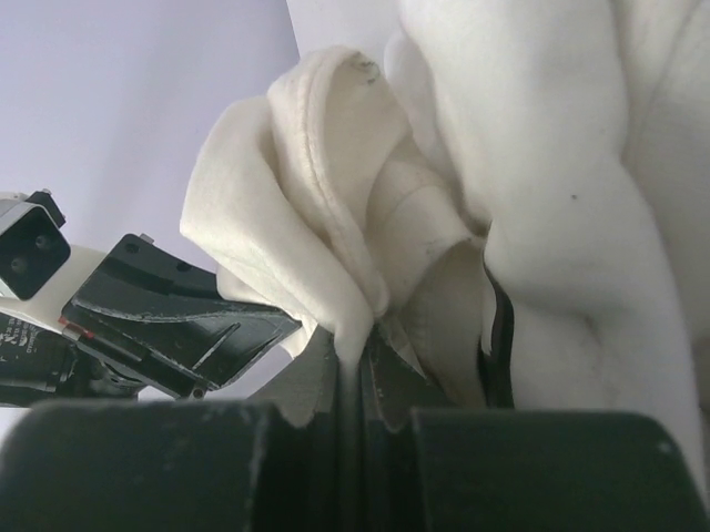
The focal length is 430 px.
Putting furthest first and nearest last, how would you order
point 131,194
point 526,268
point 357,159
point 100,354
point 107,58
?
point 131,194 > point 107,58 > point 100,354 > point 357,159 > point 526,268

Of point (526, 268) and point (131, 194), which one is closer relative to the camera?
point (526, 268)

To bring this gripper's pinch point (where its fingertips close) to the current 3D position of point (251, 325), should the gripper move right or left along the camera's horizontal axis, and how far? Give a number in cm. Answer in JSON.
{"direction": "left", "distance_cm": 5.8}

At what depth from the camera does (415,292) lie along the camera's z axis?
14.3 centimetres

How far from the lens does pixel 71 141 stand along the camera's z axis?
675mm

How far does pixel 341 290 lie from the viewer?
0.117m

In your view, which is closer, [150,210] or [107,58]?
[107,58]

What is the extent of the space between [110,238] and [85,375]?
51.5cm

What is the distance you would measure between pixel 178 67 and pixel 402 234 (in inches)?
27.17

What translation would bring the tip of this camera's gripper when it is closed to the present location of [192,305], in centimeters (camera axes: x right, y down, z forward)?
(-9.3, 0.2, 9.9)

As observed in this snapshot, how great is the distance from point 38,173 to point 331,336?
2.529ft

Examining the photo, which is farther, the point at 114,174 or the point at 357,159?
the point at 114,174

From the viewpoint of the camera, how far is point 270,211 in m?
0.123

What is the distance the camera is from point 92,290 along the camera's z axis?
242 mm

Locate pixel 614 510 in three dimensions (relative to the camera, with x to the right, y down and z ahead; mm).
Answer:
(17, 16, 28)

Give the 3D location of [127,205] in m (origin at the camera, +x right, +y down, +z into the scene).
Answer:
(-0.388, -0.112, 0.728)

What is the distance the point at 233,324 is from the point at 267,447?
0.220 m

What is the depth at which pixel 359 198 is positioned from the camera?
134 millimetres

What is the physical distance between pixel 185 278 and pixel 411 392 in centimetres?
21.6

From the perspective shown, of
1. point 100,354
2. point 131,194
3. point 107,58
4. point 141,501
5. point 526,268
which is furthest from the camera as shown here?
point 131,194

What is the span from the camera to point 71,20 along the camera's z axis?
24.58 inches

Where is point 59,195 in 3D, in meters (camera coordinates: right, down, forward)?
(-0.482, -0.124, 0.696)

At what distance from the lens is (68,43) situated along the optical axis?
63.2cm

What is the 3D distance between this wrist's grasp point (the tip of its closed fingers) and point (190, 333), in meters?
0.142

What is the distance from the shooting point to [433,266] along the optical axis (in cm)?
13.9

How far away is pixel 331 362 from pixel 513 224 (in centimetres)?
5.0

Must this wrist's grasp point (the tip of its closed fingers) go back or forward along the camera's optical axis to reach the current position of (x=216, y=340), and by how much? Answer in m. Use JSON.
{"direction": "forward", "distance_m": 0.106}
